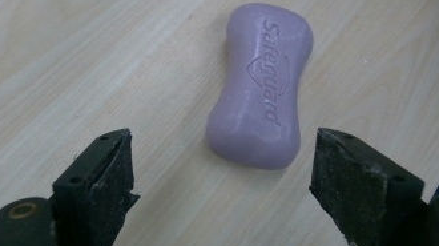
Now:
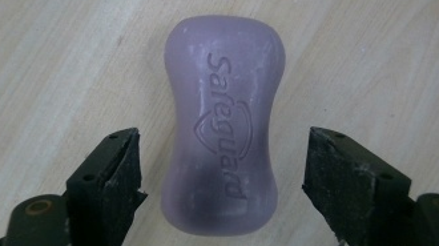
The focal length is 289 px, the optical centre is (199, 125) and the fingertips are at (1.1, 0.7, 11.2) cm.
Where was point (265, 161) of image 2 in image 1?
[296, 105]
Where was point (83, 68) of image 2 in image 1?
[158, 29]
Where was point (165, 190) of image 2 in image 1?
[214, 114]
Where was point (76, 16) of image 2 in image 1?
out of view
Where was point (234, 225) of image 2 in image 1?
[268, 148]
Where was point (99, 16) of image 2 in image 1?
out of view
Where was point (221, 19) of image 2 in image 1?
[273, 6]
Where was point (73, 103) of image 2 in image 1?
[145, 51]
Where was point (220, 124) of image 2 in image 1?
[266, 67]
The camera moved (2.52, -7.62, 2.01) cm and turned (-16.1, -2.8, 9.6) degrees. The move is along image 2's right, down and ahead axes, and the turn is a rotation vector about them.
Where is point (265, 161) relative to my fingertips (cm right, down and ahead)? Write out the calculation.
Same point in image 1: (296, 105)
Lens distortion: small
With the camera's turn undone = (296, 105) rotated by (16.1, 2.8, -9.6) degrees = (307, -1)
Disparity in y = -1 - 161 = -162 px
Pixels from centre = -1 - 125 = -126 px
Depth = (focal length * move down - pixels from centre * move ahead) / disparity = (289 * (-7.62) - (-126) * 2.01) / (-162) = (-2202.18 - (-253.26)) / (-162) = -1948.92 / (-162) = 12.0 cm
Right of the camera = (x - centre x) * depth / focal length = (265 - 199) * 12.0 / 289 = 2.7 cm
Down from the camera = (y - centre y) * depth / focal length = (161 - 125) * 12.0 / 289 = 1.5 cm
Offset = (right, down, depth) - fingertips = (2.7, 1.5, 12.0) - (1.1, 0.7, 11.2) = (1.6, 0.8, 0.8) cm
If I closed now, would that point be between the fingertips? maybe
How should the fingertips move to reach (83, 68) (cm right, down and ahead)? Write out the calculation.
Same point in image 1: (158, 29)
Lens distortion: small
With the camera's turn undone = (158, 29) rotated by (16.1, 2.8, -9.6) degrees = (142, -63)
Disparity in y = -63 - 68 = -131 px
Pixels from centre = -63 - 125 = -188 px
Depth = (focal length * move down - pixels from centre * move ahead) / disparity = (289 * (-7.62) - (-188) * 2.01) / (-131) = (-2202.18 - (-377.88)) / (-131) = -1824.3 / (-131) = 13.9 cm
Right of the camera = (x - centre x) * depth / focal length = (83 - 199) * 13.9 / 289 = -5.6 cm
Down from the camera = (y - centre y) * depth / focal length = (68 - 125) * 13.9 / 289 = -2.7 cm
Offset = (right, down, depth) - fingertips = (-5.6, -2.7, 13.9) - (1.1, 0.7, 11.2) = (-6.7, -3.4, 2.7) cm
If I closed now, would that point be between the fingertips? no
